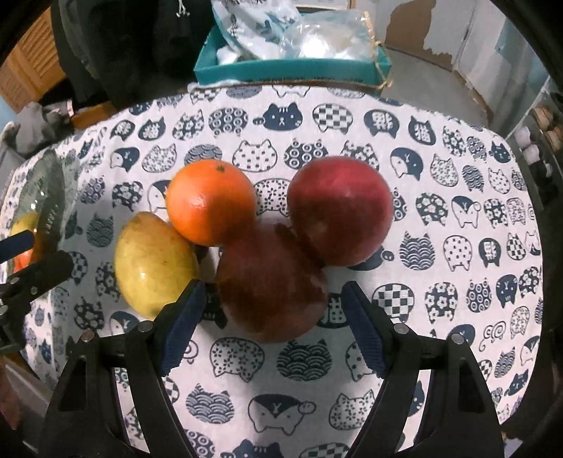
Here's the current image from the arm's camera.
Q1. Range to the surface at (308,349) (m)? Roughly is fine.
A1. Around 0.14 m

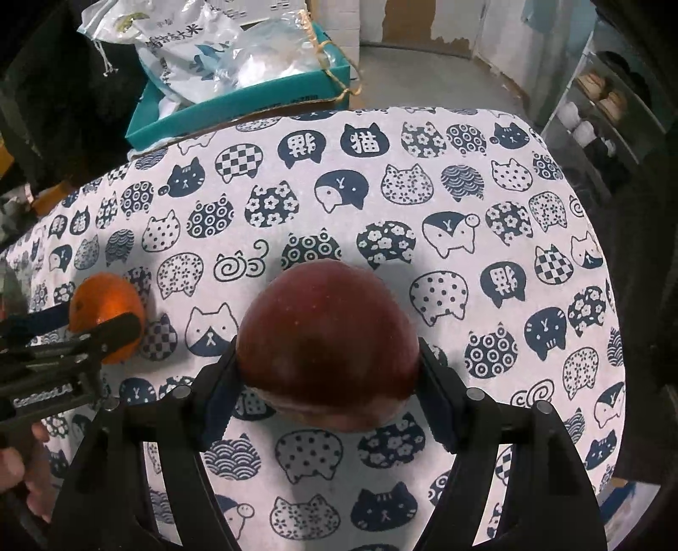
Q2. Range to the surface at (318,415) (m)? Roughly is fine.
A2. Around 0.09 m

